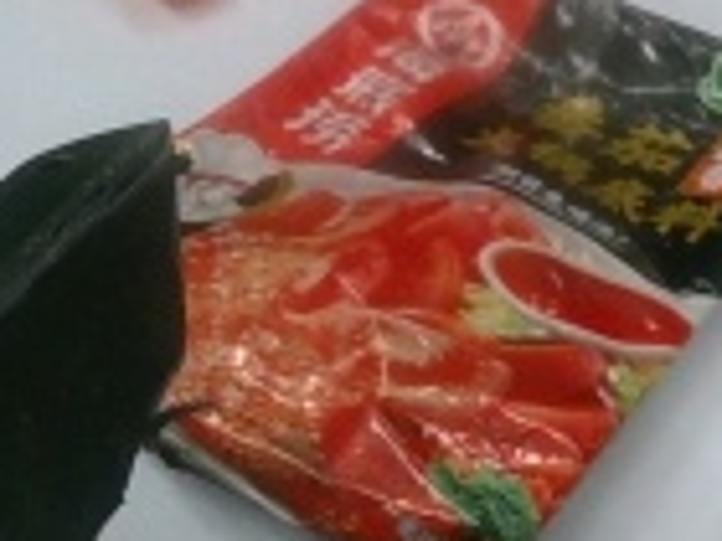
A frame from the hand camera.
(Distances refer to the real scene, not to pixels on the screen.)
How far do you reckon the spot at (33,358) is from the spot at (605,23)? 11 inches
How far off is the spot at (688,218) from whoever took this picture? 11 inches
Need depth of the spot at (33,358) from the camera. 3 inches
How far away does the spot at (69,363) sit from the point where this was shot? 3 inches
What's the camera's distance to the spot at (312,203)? 11 inches
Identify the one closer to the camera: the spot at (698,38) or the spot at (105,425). the spot at (105,425)
